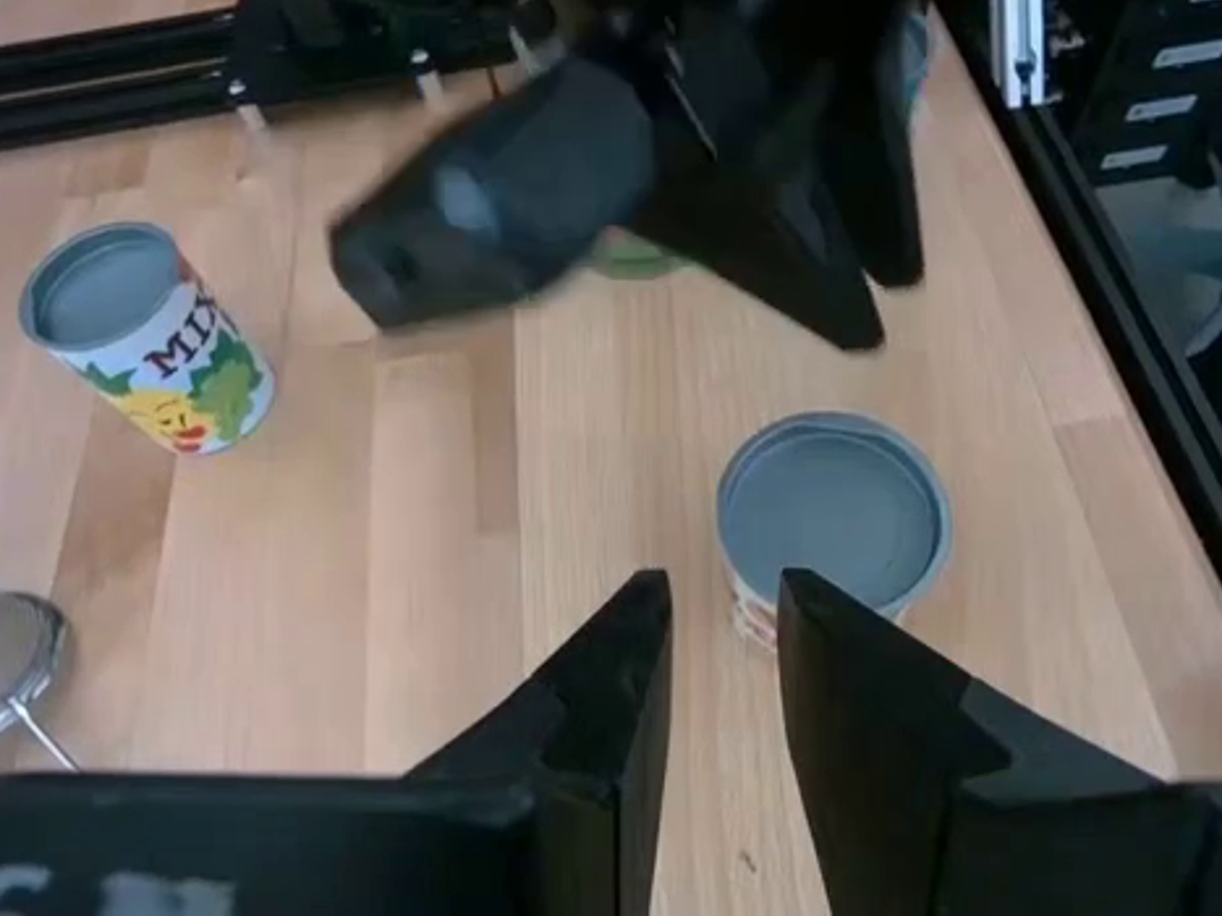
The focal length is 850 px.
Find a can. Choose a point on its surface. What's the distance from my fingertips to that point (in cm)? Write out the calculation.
Where the fingertips would meet: pixel (719, 600), depth ≈ 11.0 cm
Can: pixel (119, 312), depth ≈ 32.7 cm
Forward = object depth − fingertip depth = 32.7 − 11.0 = 21.7 cm
Right of the fingertips ≈ -21.3 cm
Down from the fingertips ≈ -7.3 cm
Straight-line distance = √(forward² + right² + down²) = √(21.7² + (-21.3)² + (-7.3)²) = 31.3 cm
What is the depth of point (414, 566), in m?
0.354
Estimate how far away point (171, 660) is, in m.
0.344
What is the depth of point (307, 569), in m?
0.358
